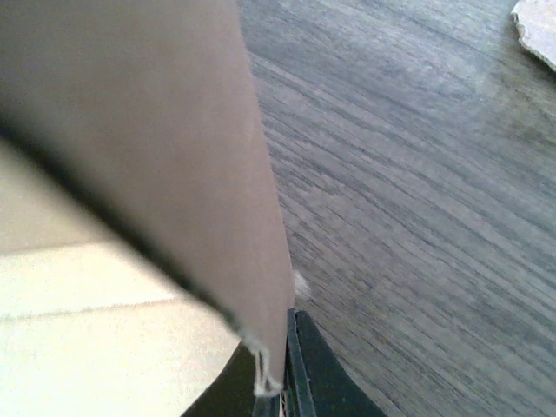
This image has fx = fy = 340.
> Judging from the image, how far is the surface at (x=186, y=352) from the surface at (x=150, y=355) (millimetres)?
about 15 mm
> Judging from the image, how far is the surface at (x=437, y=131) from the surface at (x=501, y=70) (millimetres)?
about 46 mm
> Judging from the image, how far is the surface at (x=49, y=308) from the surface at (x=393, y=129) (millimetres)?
about 175 mm
